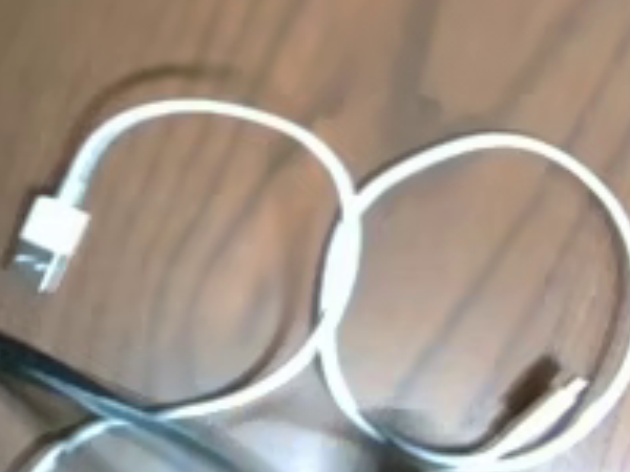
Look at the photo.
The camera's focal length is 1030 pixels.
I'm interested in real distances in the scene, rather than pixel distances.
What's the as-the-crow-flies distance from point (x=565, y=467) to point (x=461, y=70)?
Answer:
Around 0.134 metres.
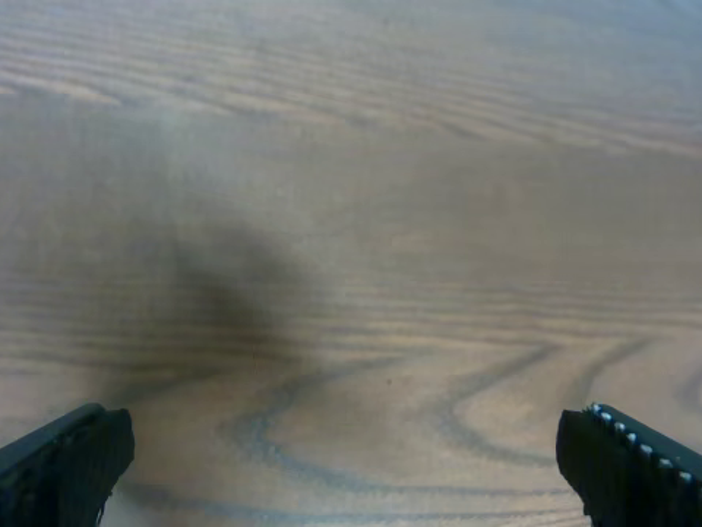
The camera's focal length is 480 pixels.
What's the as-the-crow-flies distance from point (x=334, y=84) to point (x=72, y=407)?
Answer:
Around 0.288 metres.
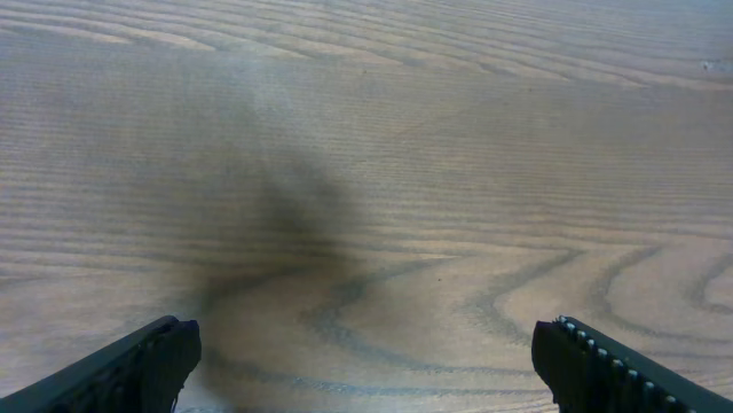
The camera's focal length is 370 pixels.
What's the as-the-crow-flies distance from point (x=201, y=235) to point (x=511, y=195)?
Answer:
Around 0.234 metres.
